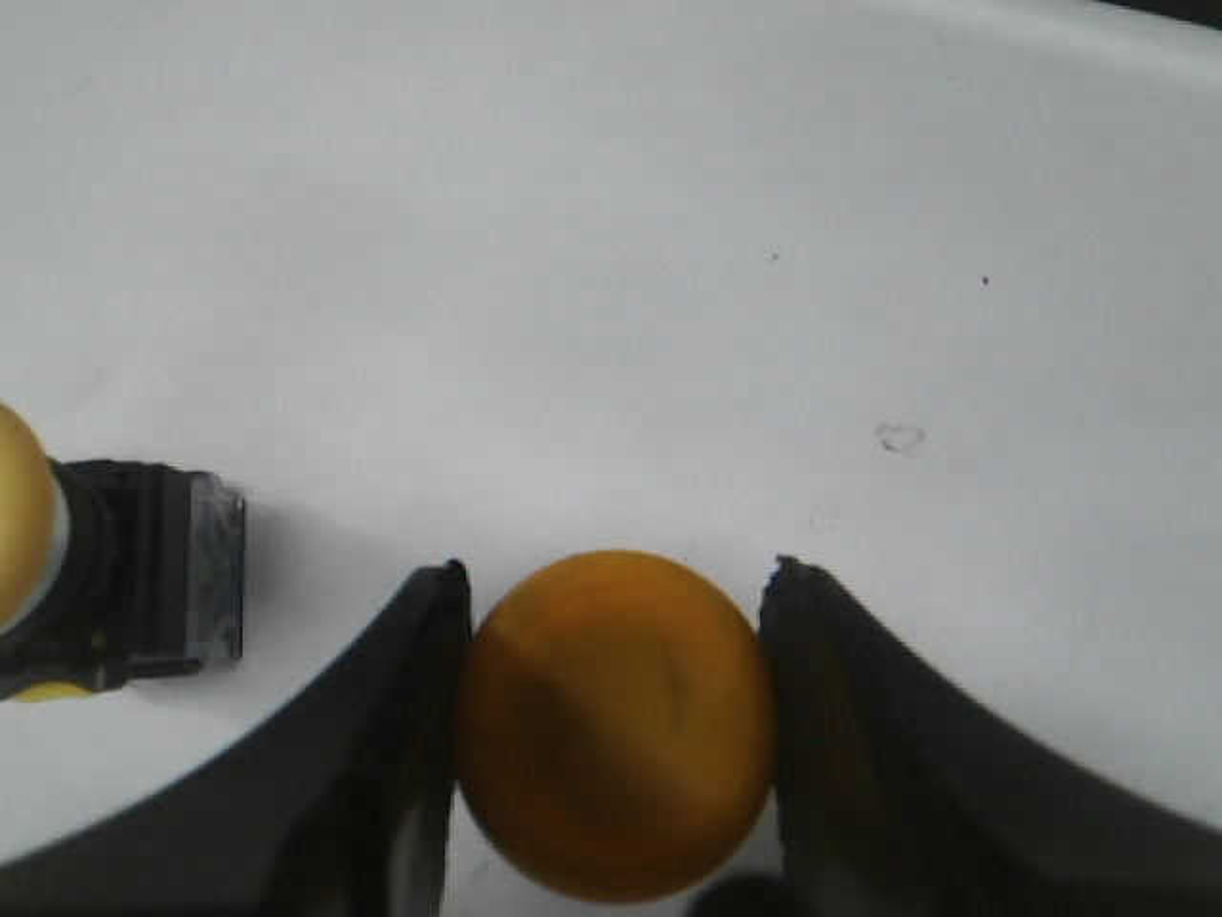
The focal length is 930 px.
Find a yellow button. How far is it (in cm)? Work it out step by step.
Location: (617, 726)
Opposite edges: (457, 725), (774, 725)
Apparent span = 774 - 457 = 317 px
True span ≈ 3.7 cm
Distance = focal length · true span / apparent span = 930 · 3.7 / 317 = 10.9 cm
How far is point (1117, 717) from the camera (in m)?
0.177
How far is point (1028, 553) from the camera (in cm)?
18.6
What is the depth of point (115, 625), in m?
0.148
